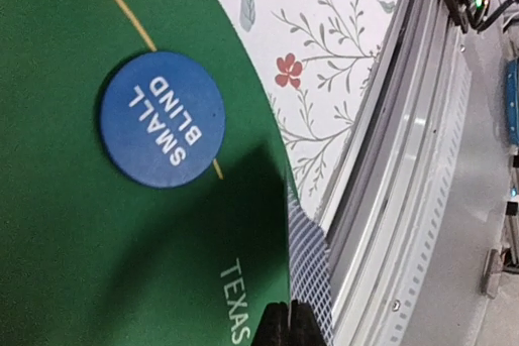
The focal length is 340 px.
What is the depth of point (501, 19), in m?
0.562
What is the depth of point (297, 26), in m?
0.166
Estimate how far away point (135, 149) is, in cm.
10.6
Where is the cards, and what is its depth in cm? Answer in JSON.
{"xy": [313, 273], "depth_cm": 12.2}
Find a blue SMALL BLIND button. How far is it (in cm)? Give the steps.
Pixel: (163, 119)
Endpoints: (162, 51), (162, 188)
Size in the image = 188 - 51 = 137 px
Physical size ~ 4.7 cm
Distance from the camera = focal length * physical size / size in the image = 340 * 4.7 / 137 = 11.7 cm
